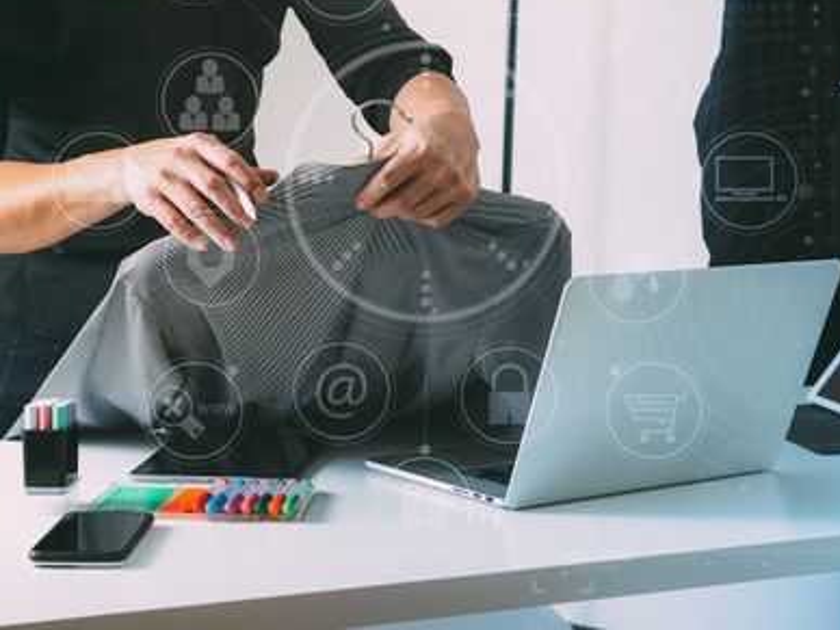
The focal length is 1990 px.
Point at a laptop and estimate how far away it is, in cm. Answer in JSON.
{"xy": [648, 386], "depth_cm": 216.9}
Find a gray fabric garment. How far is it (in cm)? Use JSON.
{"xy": [321, 308], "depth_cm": 225.0}
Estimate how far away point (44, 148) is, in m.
2.746
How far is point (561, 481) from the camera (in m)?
2.145
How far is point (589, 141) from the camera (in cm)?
328.0
